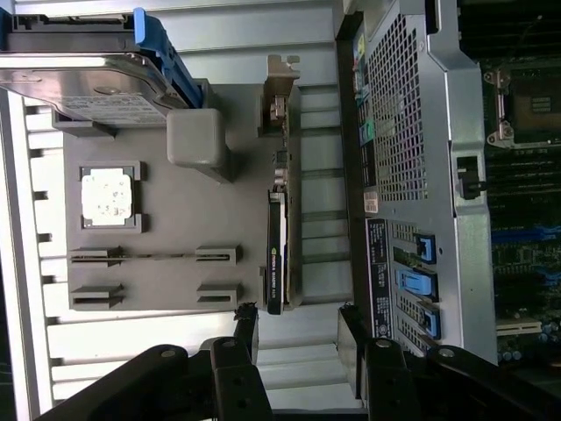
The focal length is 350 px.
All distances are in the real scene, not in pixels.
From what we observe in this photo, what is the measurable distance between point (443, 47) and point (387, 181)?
9.9cm

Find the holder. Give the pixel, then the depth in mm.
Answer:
[175,290], 320 mm

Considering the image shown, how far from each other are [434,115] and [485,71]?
190 millimetres

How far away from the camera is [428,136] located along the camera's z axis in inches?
6.99

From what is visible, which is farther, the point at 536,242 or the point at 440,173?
the point at 536,242

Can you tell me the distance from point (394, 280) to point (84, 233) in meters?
0.278

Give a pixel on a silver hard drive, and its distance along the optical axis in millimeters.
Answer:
[80, 83], 196 millimeters

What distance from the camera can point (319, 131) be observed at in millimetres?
325

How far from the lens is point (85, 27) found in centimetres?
16.7

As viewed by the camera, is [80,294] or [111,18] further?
[80,294]

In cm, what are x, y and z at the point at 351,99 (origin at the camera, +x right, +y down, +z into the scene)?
(6.3, -10.2, 30.5)

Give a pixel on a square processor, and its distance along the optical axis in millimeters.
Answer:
[107,195], 302 millimeters

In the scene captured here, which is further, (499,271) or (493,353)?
(499,271)

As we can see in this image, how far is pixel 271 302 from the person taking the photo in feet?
0.833

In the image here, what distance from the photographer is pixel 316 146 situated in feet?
1.068

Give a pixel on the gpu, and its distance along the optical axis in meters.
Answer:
(279, 241), 0.248 meters

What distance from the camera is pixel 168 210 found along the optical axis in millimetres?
318

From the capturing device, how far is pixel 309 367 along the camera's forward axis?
33.3 centimetres

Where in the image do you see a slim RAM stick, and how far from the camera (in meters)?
(153, 256), 0.316 meters

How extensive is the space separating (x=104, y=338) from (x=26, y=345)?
0.075 m

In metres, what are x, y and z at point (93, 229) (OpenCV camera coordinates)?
(-0.166, 0.013, 0.305)

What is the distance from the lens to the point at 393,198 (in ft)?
0.786

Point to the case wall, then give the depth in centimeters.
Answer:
(412, 174), 20.2 centimeters
